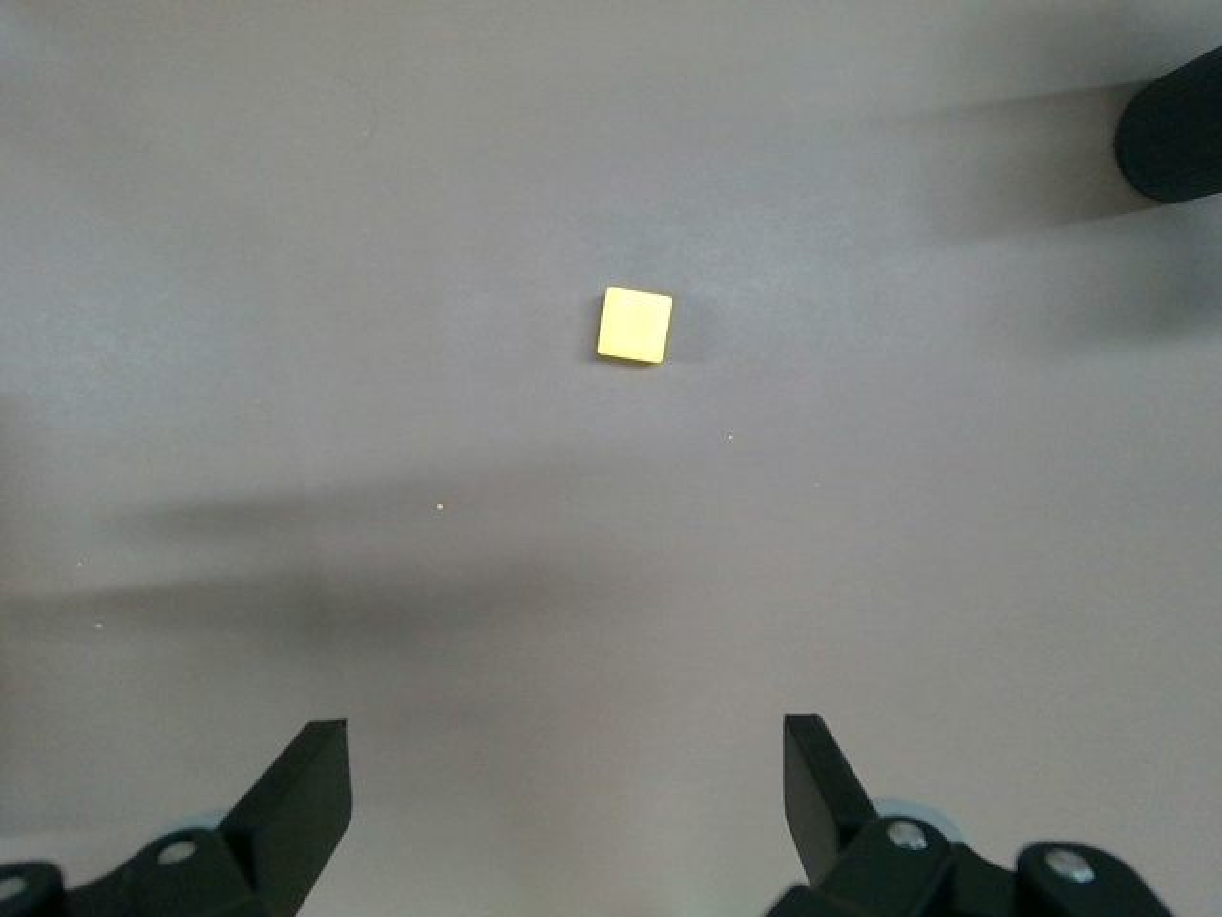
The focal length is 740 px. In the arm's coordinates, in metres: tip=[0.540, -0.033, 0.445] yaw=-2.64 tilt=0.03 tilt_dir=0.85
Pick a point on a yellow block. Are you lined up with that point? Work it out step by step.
Yellow block: at (634, 329)
Spot straight below the gripper: (611, 466)
Offset right in the picture ≈ 0.019 m
Offset up in the picture ≈ 0.107 m
Picture right, in the arm's axes = (cos(yaw), sin(yaw)) = (cos(-2.64), sin(-2.64)) = (-0.877, -0.481)
Picture up, in the arm's axes = (-sin(yaw), cos(yaw)) = (0.481, -0.877)
Move = offset right · picture right + offset up · picture up = 0.019 · (-0.877, -0.481) + 0.107 · (0.481, -0.877) = (0.035, -0.103) m
Goal = tip + move = (0.540, -0.033) + (0.035, -0.103) = (0.575, -0.136) m
Length of the move = √(0.035² + (-0.103)²) = 0.109 m
Lined up (within 0.02 m)? 0.109 ≥ 0.02, so no
